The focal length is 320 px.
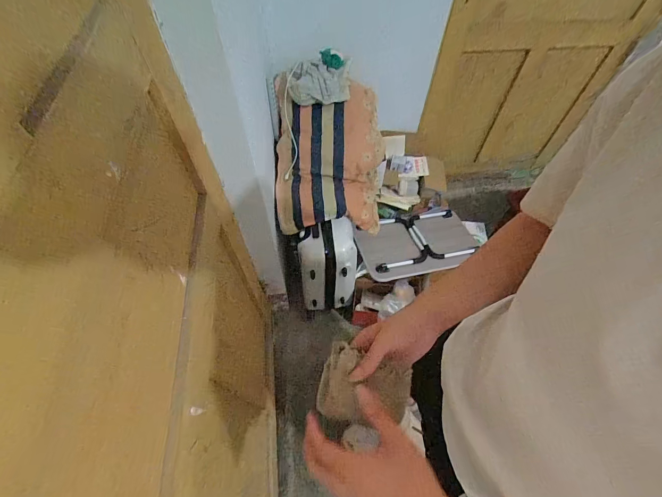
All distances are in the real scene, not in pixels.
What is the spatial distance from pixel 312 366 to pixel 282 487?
1.496 ft

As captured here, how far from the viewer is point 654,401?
199 millimetres

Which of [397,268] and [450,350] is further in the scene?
[397,268]

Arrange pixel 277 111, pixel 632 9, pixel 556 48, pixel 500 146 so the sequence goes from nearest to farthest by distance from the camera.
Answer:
pixel 277 111 < pixel 632 9 < pixel 556 48 < pixel 500 146

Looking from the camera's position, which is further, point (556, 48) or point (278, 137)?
point (556, 48)

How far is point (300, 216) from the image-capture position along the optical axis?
1184 mm

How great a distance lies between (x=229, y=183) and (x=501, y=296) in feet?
3.330

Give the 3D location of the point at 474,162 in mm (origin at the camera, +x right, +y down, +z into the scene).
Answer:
(847, -507, 1882)

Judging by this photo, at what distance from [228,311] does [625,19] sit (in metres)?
1.910

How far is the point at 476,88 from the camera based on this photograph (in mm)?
1501

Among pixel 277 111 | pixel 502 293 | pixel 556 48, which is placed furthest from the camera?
pixel 556 48

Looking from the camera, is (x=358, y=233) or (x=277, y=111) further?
(x=358, y=233)

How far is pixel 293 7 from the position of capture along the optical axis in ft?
2.525

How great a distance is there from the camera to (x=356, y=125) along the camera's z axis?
1.256 metres

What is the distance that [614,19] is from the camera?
1.241 metres

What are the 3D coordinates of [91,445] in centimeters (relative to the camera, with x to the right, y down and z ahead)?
(-29.9, 24.5, 39.8)

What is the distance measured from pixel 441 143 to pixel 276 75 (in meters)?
0.981

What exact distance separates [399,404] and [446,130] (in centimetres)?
160.3

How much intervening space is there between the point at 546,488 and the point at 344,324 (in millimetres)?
1276

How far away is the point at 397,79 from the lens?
1280 mm

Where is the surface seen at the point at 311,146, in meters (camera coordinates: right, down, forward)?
(-0.071, -0.374, 1.171)

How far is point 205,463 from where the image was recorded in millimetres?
704

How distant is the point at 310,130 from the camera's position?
3.775 ft
